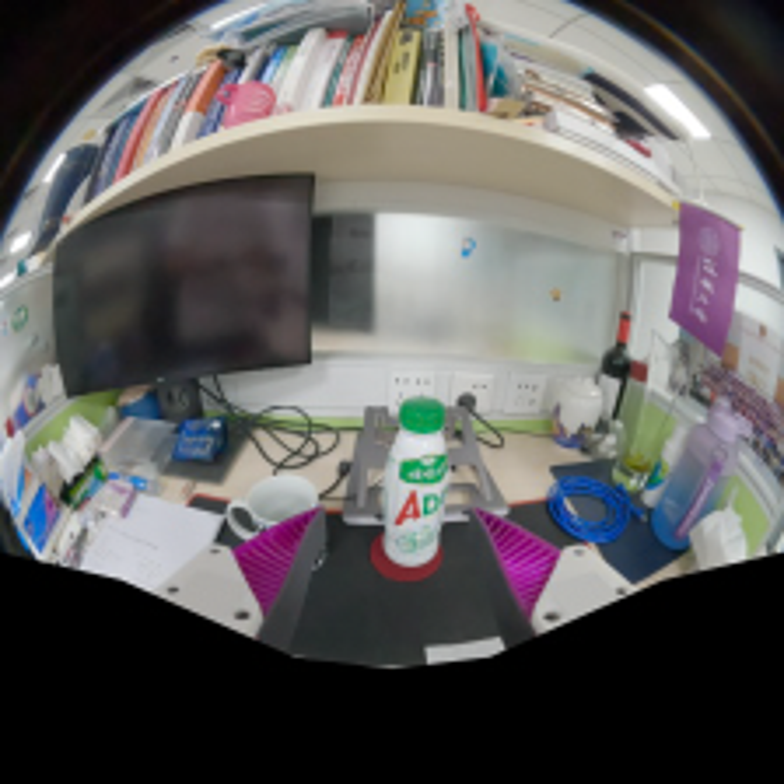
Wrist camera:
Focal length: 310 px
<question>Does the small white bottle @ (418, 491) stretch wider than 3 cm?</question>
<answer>Yes.</answer>
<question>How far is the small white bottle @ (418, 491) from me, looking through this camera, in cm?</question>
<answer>26.4</answer>
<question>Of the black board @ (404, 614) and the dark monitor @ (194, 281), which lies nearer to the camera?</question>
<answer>black board</answer>
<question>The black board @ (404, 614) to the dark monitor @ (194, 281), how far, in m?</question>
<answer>0.535</answer>
